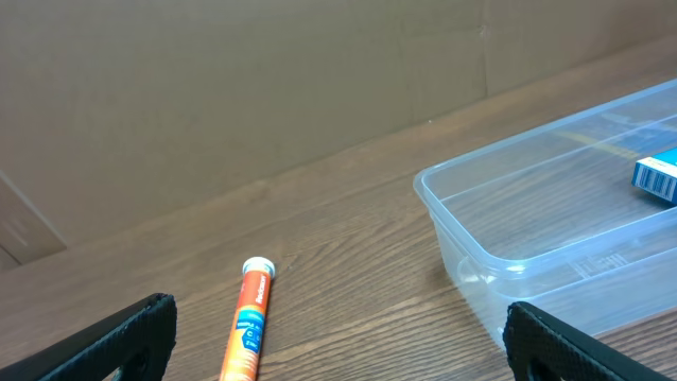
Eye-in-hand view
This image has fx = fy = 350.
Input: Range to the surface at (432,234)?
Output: 0.368m
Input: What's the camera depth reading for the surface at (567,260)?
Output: 0.176m
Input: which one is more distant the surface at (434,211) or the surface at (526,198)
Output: The surface at (526,198)
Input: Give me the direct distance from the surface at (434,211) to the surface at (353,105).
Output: 0.394m
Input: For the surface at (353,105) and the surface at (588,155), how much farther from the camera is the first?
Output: 0.289m
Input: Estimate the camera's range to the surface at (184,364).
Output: 0.315m
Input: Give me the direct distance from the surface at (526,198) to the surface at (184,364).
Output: 0.382m
